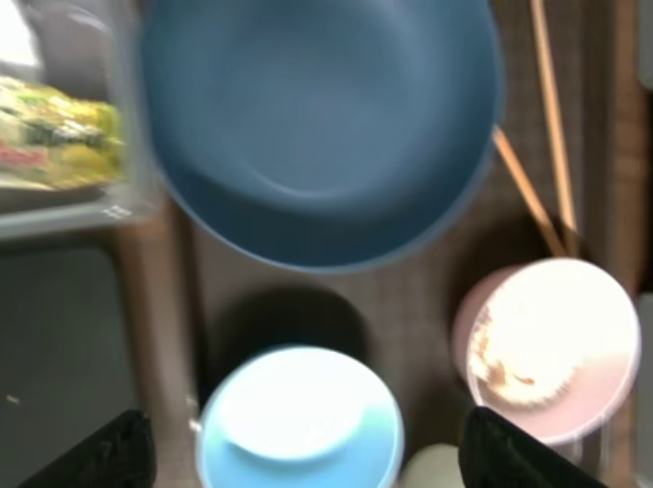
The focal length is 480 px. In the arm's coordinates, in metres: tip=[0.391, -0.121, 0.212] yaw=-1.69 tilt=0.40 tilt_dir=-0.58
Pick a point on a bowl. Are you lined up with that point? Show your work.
Bowl: at (304, 474)
Going straight down, the gripper lands at: (240, 282)
Error right in the picture ~ 0.043 m
Error up in the picture ~ -0.131 m
Picture right, in the arm's axes = (cos(yaw), sin(yaw)) = (cos(-1.69), sin(-1.69)) = (-0.119, -0.993)
Picture up, in the arm's axes = (-sin(yaw), cos(yaw)) = (0.993, -0.119)
Move = error right * picture right + error up * picture up = 0.043 * (-0.119, -0.993) + (-0.131) * (0.993, -0.119) = (-0.135, -0.027) m
Target = tip + move = (0.391, -0.121) + (-0.135, -0.027) = (0.256, -0.148) m
Distance to move = sqrt((-0.135)**2 + (-0.027)**2) = 0.138 m
Lined up (within 0.02 m)? 0.138 >= 0.02, so no
